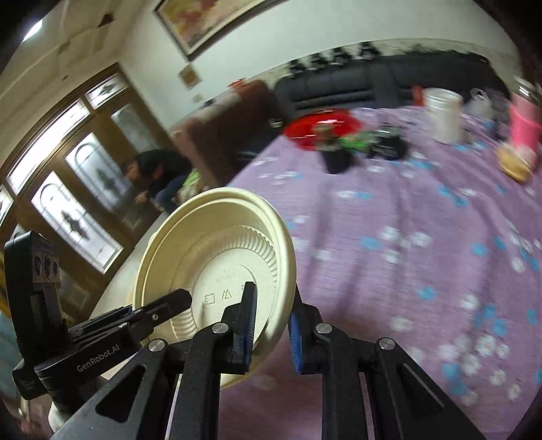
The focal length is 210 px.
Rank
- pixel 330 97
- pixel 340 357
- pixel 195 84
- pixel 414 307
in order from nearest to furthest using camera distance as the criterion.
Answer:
1. pixel 340 357
2. pixel 414 307
3. pixel 330 97
4. pixel 195 84

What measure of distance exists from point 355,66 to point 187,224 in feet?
4.979

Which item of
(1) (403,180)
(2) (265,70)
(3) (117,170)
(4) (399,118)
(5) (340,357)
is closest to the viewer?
(5) (340,357)

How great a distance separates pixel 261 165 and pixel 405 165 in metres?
0.363

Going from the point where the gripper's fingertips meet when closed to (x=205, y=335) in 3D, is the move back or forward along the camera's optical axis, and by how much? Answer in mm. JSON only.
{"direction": "back", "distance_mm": 58}

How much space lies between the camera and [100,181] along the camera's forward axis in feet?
7.102

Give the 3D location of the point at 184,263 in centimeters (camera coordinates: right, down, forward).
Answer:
(-8.1, 2.9, 19.0)

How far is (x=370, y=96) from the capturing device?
1.013m

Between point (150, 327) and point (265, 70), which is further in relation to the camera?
point (265, 70)

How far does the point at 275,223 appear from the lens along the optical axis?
0.389ft

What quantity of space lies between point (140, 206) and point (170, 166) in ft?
4.244

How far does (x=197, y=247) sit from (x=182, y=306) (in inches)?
2.30

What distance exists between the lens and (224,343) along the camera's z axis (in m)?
0.072

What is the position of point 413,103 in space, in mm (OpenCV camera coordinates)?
(897, -804, 854)

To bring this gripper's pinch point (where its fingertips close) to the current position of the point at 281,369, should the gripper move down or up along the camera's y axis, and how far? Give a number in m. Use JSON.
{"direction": "down", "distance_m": 0.117}

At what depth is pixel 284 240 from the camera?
0.111 meters

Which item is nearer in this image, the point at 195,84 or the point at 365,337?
the point at 365,337

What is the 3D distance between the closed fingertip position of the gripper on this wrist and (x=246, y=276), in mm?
39

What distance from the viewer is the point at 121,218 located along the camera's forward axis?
2.501 meters

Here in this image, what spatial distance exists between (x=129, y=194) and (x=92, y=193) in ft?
1.969

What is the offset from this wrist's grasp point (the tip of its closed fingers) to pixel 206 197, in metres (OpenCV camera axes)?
(-0.053, -0.067, 0.039)

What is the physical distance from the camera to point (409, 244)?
0.224 metres

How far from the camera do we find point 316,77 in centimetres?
115.0

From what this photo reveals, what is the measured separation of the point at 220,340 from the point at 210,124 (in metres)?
1.483

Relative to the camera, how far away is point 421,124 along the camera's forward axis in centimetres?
35.6

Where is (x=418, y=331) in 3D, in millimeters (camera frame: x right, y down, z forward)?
(158, 102, 158)

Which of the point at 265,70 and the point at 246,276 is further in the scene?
the point at 265,70
